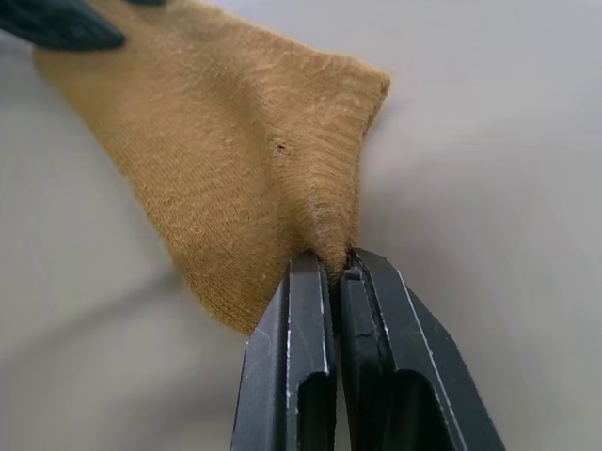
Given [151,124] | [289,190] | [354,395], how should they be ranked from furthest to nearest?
1. [151,124]
2. [289,190]
3. [354,395]

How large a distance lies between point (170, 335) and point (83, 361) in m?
0.022

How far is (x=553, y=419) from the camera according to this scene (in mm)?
82

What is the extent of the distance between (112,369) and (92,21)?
12.6 centimetres

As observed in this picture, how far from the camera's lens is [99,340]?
9.5 centimetres

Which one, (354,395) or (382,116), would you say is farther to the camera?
(382,116)

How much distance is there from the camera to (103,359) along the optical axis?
0.093 m

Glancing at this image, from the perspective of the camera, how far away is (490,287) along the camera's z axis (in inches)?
3.84

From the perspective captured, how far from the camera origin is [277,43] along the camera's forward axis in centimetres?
12.9

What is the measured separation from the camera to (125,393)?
0.089m

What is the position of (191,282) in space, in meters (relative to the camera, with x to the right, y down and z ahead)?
(-0.028, 0.015, 0.100)

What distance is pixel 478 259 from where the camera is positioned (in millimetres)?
101

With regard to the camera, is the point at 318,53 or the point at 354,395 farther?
the point at 318,53

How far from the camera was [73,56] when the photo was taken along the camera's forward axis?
144mm

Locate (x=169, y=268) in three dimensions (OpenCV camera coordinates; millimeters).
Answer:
(-35, 12, 102)

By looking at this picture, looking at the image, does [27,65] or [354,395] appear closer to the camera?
[354,395]

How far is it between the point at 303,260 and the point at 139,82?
0.100 metres

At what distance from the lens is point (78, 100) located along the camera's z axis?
13.5 centimetres

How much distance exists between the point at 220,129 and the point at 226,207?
0.030 metres

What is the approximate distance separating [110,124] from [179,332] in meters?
0.078

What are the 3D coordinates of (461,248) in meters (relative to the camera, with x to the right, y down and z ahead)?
(0.046, 0.006, 0.102)

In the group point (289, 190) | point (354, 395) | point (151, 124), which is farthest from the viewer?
point (151, 124)

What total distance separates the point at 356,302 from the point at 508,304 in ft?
0.165
